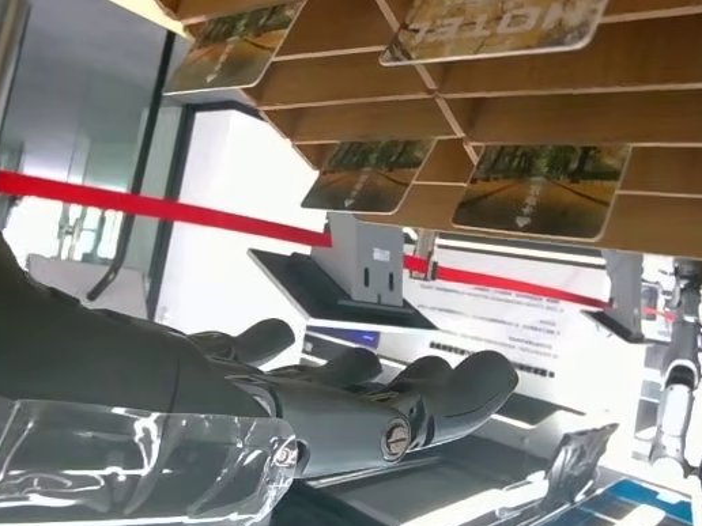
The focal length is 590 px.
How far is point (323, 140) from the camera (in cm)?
27.7
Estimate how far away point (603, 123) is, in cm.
20.2
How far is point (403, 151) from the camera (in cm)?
24.8
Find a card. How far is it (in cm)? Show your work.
Position in the image: (544, 186)
Edges: (471, 180), (615, 193)
Apparent size = √((615 - 471)² + (193 - 180)²) = 145 px
Real size ≈ 5.3 cm
Distance from the camera = focal length · real size / apparent size = 590 · 5.3 / 145 = 21.6 cm
